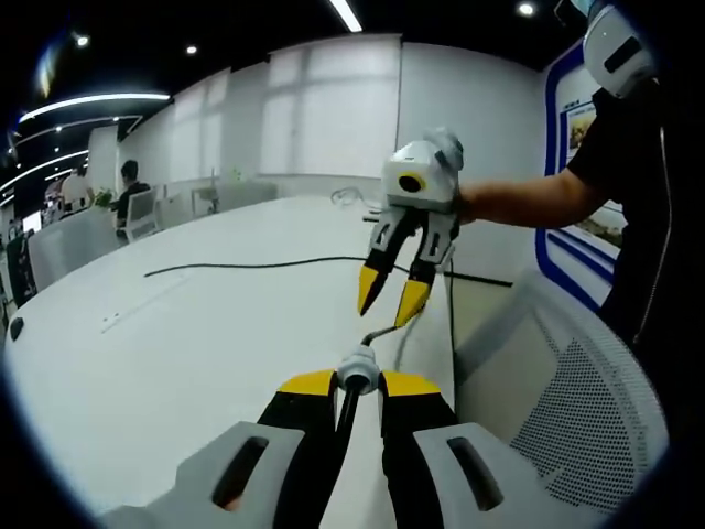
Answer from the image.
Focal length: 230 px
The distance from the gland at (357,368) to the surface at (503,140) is 2.52 m.
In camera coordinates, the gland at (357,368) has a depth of 0.11 m.
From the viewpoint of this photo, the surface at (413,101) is 1.83 m away.
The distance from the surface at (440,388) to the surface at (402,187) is 0.25 m.
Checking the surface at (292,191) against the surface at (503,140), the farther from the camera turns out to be the surface at (292,191).
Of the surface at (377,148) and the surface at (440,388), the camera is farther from the surface at (377,148).
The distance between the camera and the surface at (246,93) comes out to 2.14 m.
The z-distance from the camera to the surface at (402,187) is 0.22 m.
